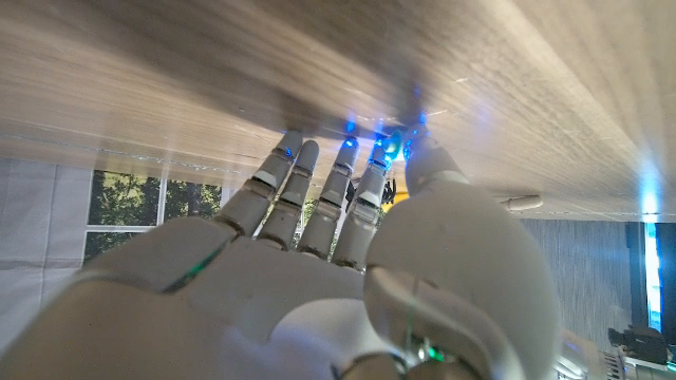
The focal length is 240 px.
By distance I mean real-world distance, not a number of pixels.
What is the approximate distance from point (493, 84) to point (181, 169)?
1.428 feet

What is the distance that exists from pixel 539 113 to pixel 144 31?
17.7 cm

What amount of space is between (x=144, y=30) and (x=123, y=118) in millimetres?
130

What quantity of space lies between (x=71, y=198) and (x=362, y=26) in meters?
0.661

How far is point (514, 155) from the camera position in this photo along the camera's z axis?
18.4 cm

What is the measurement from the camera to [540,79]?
9.4 cm

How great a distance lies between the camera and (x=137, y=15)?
8.0cm

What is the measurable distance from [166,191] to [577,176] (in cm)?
69.9

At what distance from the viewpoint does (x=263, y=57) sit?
96mm

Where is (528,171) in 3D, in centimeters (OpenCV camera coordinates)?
(17.7, -2.4, 22.5)

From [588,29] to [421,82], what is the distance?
2.00 inches

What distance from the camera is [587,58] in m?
0.082

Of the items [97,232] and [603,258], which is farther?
[603,258]

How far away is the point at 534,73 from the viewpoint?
91mm

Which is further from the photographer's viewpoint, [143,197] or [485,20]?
[143,197]

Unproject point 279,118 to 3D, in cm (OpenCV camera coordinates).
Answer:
(-4.1, -4.8, 15.3)

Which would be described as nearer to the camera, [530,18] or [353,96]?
[530,18]

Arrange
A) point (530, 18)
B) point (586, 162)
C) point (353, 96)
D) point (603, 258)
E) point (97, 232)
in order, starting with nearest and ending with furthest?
point (530, 18), point (353, 96), point (586, 162), point (97, 232), point (603, 258)

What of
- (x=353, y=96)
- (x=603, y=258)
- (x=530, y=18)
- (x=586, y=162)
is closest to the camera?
(x=530, y=18)

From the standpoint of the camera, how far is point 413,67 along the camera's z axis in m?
0.093

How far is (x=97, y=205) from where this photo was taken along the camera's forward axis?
478mm

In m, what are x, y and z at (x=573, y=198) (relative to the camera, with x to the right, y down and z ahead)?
(0.336, 0.001, 0.344)

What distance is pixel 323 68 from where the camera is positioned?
9.9cm
